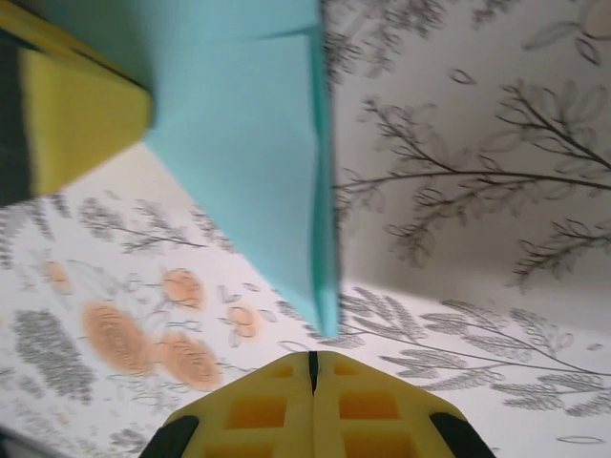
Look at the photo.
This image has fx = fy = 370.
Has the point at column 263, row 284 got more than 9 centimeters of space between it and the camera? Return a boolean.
True
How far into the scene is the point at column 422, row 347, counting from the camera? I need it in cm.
Approx. 11.6 centimeters.
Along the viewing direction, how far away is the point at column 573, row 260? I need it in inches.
Approx. 3.6 inches.
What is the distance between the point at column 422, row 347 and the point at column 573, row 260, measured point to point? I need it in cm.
Approx. 4.9 centimeters.
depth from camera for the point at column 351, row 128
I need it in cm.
Approx. 9.9 centimeters.
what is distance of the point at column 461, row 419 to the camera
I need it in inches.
Approx. 2.4 inches.
